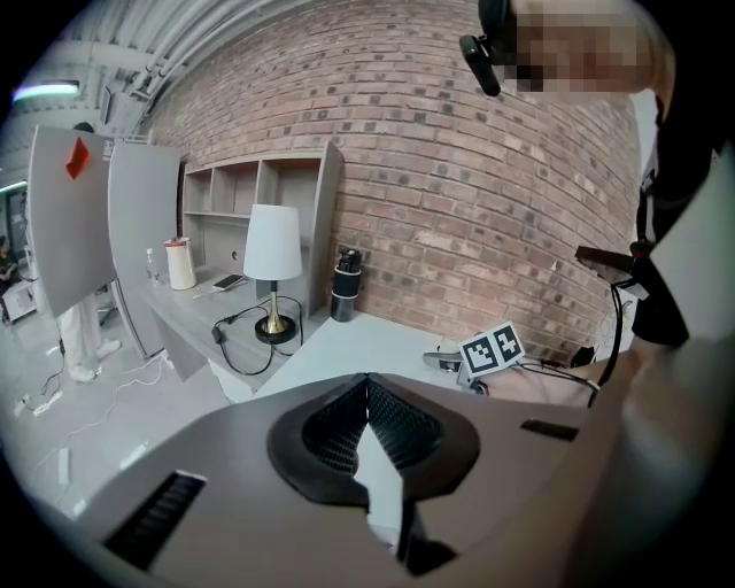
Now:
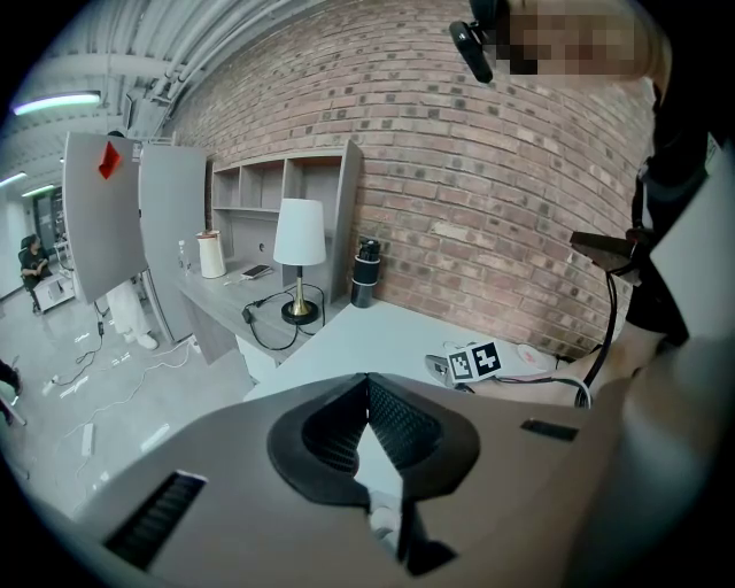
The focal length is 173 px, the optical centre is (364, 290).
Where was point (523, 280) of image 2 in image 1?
[507, 289]
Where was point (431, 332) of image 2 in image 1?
[416, 345]
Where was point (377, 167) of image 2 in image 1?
[358, 171]
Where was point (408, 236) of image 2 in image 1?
[390, 245]
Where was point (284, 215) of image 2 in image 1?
[256, 223]
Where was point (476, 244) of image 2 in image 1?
[460, 253]
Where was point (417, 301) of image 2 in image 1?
[400, 312]
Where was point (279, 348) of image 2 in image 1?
[253, 373]
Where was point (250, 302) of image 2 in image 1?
[221, 318]
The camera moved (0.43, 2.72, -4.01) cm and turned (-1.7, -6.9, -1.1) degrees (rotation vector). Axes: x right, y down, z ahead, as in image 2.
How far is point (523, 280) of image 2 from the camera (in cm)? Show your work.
Same point in image 1: (507, 289)
Lens distortion: too large to triangulate
Depth ≈ 50.0 cm
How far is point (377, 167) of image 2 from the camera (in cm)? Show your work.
Same point in image 1: (358, 171)
Lens distortion: too large to triangulate
Depth ≈ 56.6 cm
